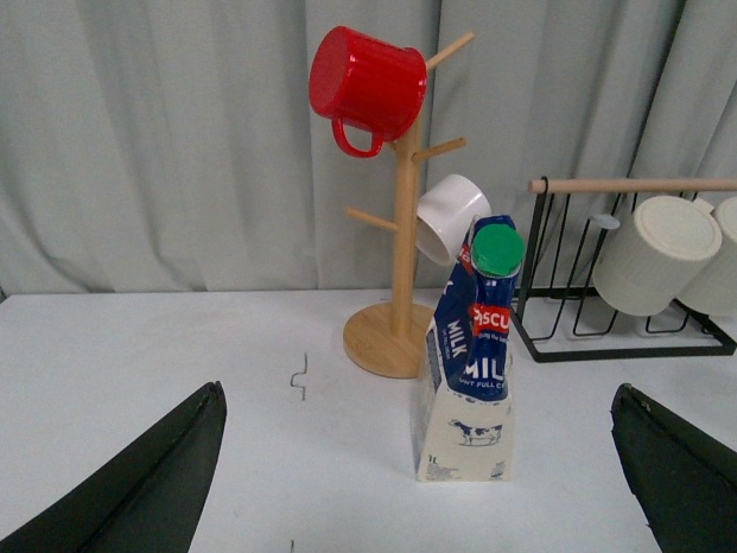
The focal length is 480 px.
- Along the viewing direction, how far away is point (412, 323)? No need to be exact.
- 21 in
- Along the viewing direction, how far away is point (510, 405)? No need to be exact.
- 12 in
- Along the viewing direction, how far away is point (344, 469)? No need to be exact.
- 15 in
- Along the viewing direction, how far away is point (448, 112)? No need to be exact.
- 19 in
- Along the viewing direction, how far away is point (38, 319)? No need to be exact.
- 23 in
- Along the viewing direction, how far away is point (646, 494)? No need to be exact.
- 3 in
